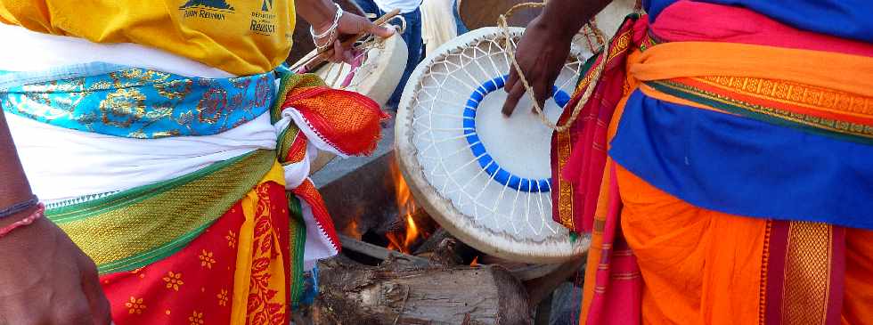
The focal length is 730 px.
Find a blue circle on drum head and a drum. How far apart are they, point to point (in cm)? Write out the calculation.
Blue circle on drum head: at (484, 152), depth ≈ 136.3 cm
Drum: at (484, 150), depth ≈ 136.6 cm
Difference across the image ≈ 0.3 cm
Depth difference = 136.6 − 136.3 = 0.3 cm
Straight-line distance = √(difference across the image² + depth difference²) = √(0.3² + 0.3²) = 0.4 cm
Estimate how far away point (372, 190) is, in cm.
181.7
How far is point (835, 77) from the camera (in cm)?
75.8
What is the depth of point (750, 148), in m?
0.789
